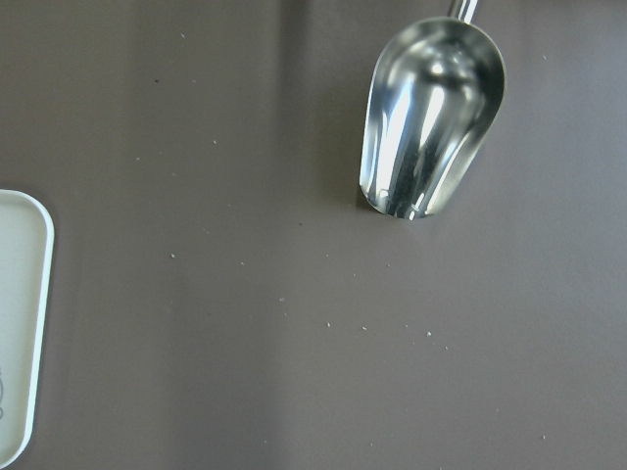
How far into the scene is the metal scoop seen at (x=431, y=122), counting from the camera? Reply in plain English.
The estimated depth of the metal scoop seen at (x=431, y=122) from the camera is 344 millimeters.
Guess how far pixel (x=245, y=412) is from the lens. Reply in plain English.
Along the camera's viewing axis, pixel (x=245, y=412) is 361 millimeters out.
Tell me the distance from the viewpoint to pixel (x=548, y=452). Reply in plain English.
Measured from the camera, pixel (x=548, y=452) is 357 millimeters away.
